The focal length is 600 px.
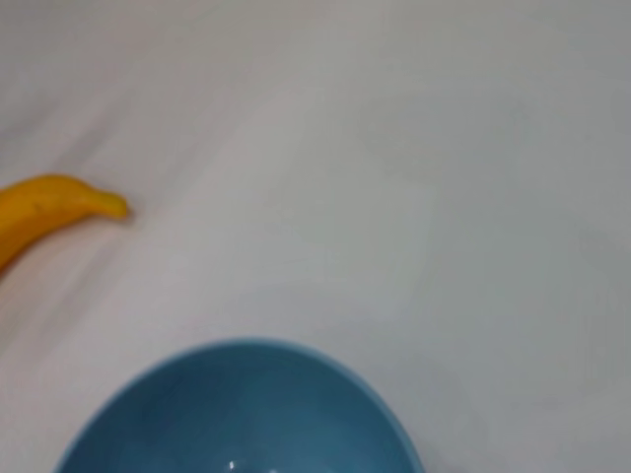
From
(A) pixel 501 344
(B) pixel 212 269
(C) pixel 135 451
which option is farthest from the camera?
(B) pixel 212 269

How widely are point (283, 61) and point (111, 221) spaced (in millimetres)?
174

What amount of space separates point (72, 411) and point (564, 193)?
30.9 centimetres

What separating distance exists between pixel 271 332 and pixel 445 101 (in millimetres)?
195

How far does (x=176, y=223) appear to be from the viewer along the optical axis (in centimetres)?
39.5

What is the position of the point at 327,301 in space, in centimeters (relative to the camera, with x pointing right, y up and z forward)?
(0.3, -3.7, 34.4)

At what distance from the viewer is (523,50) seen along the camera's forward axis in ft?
1.36

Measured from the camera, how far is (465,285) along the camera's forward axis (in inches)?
13.08

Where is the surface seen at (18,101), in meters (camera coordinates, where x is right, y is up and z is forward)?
(-0.248, 0.112, 0.492)

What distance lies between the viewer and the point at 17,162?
453mm

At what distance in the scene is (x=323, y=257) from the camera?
359 mm

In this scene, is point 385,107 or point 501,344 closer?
point 501,344

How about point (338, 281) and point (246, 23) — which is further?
point (246, 23)

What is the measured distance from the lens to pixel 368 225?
0.36 meters

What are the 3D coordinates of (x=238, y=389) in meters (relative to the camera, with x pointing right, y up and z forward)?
(-0.039, -0.070, 0.275)

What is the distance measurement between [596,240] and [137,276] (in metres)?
0.27

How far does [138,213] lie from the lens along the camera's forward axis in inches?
16.00

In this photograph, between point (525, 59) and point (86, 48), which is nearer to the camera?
point (525, 59)

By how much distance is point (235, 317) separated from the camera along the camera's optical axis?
1.150 feet

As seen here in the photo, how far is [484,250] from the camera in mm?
341

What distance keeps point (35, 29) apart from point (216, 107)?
0.23 meters

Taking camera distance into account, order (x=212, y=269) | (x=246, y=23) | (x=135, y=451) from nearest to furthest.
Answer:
(x=135, y=451) → (x=212, y=269) → (x=246, y=23)

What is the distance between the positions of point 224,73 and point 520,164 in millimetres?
233
